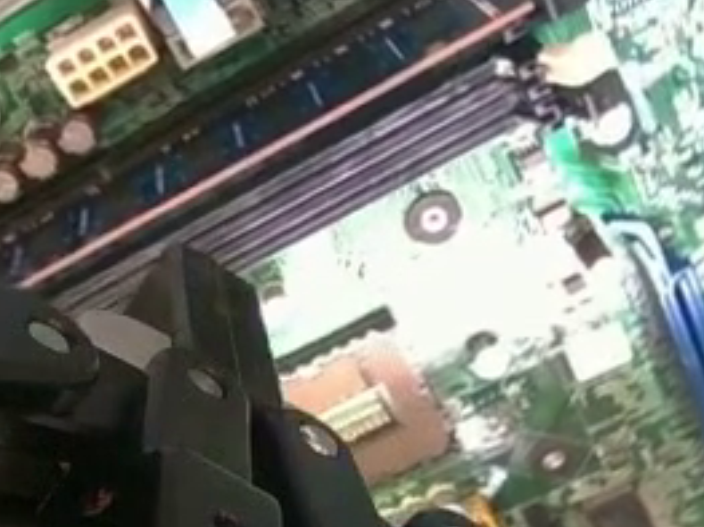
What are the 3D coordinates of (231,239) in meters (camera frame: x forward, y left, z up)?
(0.216, 0.025, 0.005)

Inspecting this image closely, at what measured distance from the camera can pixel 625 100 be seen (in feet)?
0.74

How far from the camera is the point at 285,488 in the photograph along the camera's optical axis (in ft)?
0.37

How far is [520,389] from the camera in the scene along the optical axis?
25.4 centimetres

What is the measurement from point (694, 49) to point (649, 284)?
0.05 meters

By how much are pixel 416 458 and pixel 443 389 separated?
1.9cm

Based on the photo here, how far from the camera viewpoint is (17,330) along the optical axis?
107 millimetres

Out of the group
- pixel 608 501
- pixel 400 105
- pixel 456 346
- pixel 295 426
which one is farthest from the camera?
pixel 608 501

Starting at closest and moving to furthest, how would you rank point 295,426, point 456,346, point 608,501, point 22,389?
point 22,389
point 295,426
point 456,346
point 608,501

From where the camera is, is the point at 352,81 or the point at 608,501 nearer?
the point at 352,81

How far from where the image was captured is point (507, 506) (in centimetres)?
27.1

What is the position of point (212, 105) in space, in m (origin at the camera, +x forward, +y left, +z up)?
(0.199, 0.026, 0.029)

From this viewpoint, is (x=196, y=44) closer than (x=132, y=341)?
No

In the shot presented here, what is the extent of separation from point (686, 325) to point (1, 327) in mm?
174

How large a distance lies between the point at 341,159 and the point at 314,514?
0.12 meters

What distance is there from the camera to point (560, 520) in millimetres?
276

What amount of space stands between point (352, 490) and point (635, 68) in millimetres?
133

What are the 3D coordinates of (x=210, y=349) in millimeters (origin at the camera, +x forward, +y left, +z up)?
(136, 18, -11)

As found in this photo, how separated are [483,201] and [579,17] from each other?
0.140 ft

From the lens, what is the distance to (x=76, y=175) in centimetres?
20.1

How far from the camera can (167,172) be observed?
187 mm

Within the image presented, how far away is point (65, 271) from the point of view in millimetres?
222

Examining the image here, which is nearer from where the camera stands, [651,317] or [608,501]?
[651,317]
